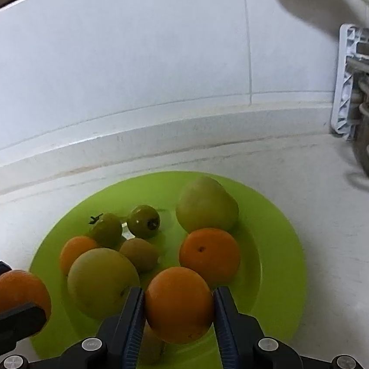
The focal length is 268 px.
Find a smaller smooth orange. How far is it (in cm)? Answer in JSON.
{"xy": [178, 306], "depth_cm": 10.6}
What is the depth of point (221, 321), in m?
0.099
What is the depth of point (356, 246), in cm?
19.9
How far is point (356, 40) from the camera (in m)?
0.216
